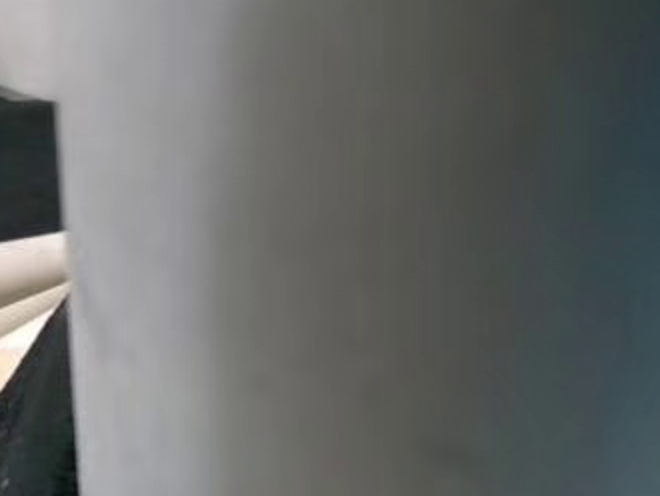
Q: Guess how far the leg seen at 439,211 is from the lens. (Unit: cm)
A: 5.6 cm.
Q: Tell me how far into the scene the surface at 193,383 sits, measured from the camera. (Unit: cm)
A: 5.5 cm.
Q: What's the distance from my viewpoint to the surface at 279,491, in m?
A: 0.058 m.
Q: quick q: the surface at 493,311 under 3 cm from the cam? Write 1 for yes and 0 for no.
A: 0
